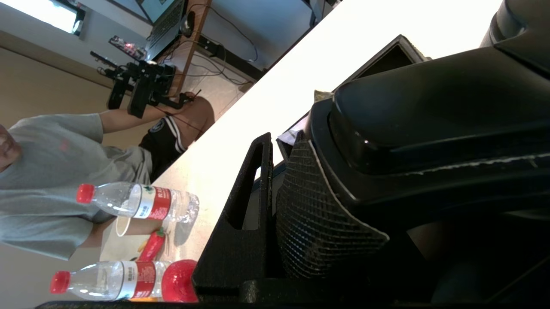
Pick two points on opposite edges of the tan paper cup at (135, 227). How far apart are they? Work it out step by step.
Physical size: about 9.9 cm
Edge pixels: (115, 226), (157, 229)
Size in the image = sqrt((157 - 115)^2 + (229 - 226)^2) = 42 px
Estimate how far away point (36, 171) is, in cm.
96.8
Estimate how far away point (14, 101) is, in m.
2.076
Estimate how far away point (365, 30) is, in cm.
37.3
